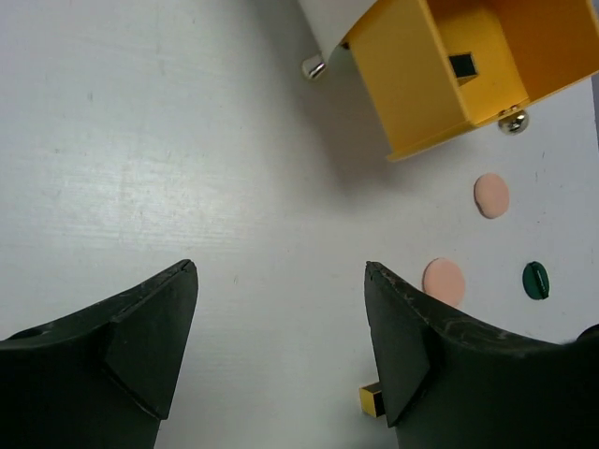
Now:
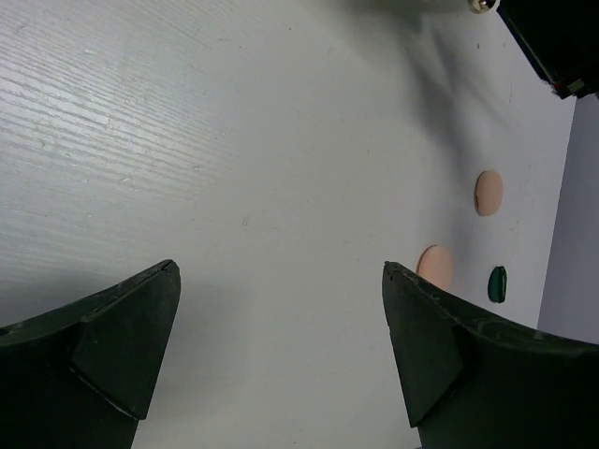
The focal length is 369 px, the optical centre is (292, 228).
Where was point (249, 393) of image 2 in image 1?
[269, 415]
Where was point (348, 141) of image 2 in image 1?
[316, 192]
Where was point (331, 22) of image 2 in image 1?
[278, 108]
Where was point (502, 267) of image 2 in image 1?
[534, 263]
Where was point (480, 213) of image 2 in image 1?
[488, 216]
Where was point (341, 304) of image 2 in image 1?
[343, 329]
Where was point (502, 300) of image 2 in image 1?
[545, 296]
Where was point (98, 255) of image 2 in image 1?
hidden
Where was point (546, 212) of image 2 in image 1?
[584, 194]
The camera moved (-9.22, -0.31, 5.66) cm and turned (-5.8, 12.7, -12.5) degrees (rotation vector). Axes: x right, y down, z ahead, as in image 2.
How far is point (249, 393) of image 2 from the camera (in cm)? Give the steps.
In image 1: (269, 415)
Lens distortion: small
Corrected for the turn = (269, 415) rotated by (5.8, -12.7, 12.5) degrees = (151, 360)
Shift in x = 151 - 249 = -98 px
Pixels from centre = 151 - 292 = -141 px
Depth = (focal length * move right - pixels from centre * move ahead) / shift = (369 * (-9.22) - (-141) * 5.66) / (-98) = (-3402.18 - (-798.06)) / (-98) = -2604.12 / (-98) = 26.6 cm
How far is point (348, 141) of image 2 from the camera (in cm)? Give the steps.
In image 1: (316, 192)
Lens distortion: small
Corrected for the turn = (316, 192) rotated by (5.8, -12.7, 12.5) degrees = (246, 151)
Shift in x = 246 - 348 = -102 px
Pixels from centre = 246 - 292 = -46 px
Depth = (focal length * move right - pixels from centre * move ahead) / shift = (369 * (-9.22) - (-46) * 5.66) / (-102) = (-3402.18 - (-260.36)) / (-102) = -3141.82 / (-102) = 30.8 cm
